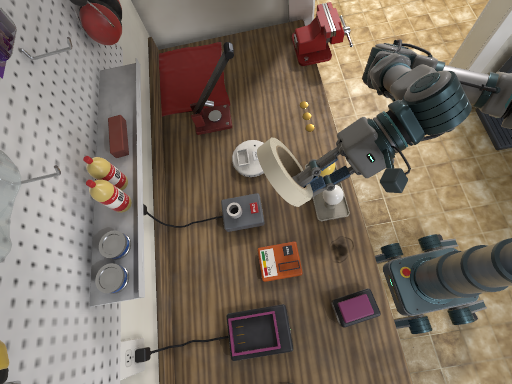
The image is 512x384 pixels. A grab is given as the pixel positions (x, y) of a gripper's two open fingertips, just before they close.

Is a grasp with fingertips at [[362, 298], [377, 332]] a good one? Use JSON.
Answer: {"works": false, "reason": "finger_hits_object"}

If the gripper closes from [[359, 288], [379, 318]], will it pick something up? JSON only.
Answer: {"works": true}

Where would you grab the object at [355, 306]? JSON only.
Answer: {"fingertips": [[349, 291], [362, 325]]}

